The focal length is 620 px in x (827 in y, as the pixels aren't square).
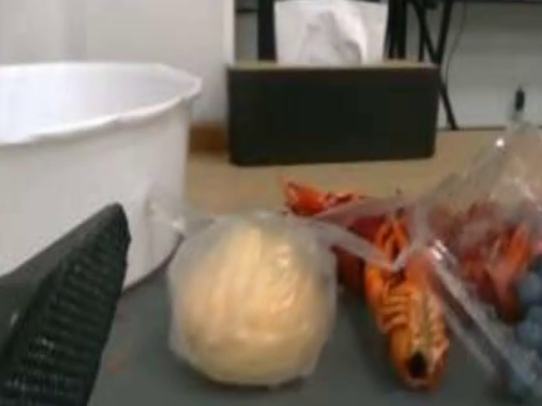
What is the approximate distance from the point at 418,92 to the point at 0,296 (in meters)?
0.59

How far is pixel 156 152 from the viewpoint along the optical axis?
38.6 cm

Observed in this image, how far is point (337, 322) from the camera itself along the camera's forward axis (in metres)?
0.37

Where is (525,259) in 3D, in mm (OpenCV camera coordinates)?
(159, 27, 373)

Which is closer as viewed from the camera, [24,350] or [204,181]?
[24,350]

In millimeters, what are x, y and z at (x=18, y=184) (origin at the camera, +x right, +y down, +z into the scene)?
(-134, -8, 339)

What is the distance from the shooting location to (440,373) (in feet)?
1.01

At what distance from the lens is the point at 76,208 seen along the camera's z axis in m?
0.36

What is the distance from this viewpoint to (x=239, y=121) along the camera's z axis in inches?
24.53

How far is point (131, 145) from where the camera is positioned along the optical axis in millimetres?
366

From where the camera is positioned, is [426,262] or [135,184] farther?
[135,184]

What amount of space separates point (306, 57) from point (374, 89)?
8.7 cm

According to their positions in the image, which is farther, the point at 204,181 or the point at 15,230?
the point at 204,181

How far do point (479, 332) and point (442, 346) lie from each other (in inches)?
0.79

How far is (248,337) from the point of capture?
0.987 feet

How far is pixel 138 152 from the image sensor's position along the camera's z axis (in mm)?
373

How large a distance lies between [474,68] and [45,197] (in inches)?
104.49

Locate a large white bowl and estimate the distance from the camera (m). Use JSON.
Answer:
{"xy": [8, 176], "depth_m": 0.336}
